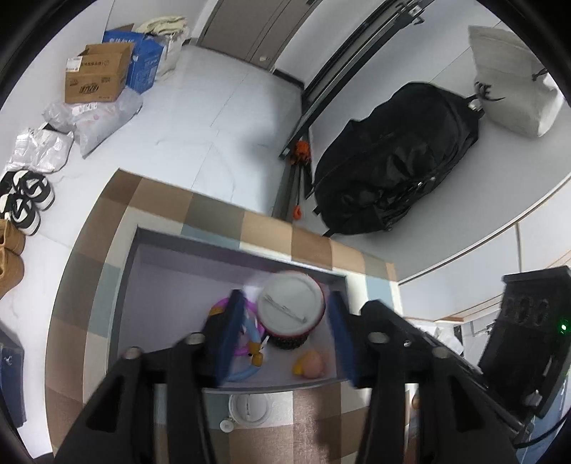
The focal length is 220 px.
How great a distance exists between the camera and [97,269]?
0.449ft

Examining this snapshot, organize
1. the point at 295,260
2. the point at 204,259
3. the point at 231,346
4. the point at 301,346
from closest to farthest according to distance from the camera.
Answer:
the point at 231,346, the point at 204,259, the point at 301,346, the point at 295,260

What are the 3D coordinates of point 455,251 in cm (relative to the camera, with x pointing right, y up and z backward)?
(34.0, -1.5, -34.3)

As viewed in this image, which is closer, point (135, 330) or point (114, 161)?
point (135, 330)

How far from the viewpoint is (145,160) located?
0.666 meters

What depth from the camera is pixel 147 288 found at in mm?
157

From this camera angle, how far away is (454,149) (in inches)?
11.44

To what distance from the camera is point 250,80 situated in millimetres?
1422

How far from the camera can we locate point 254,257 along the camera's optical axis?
163 millimetres

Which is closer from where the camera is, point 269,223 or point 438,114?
point 269,223

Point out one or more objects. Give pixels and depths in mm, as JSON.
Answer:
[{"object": "small peach-coloured charm", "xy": [311, 364], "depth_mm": 186}, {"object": "round white-lidded jar", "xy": [291, 309], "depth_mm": 121}, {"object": "grey tray", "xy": [123, 286], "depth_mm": 108}, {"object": "checked desk", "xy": [271, 228], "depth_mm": 263}, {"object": "white round lid", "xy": [250, 409], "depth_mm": 151}]

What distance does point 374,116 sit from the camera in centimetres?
43.3

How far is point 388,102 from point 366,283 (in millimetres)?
419

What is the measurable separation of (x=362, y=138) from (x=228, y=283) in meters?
0.454

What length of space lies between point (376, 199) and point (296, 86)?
2088 millimetres

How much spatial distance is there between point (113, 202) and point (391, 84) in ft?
3.179

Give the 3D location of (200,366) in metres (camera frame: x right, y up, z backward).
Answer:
(-0.030, -0.044, -0.065)

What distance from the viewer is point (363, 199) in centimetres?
45.4
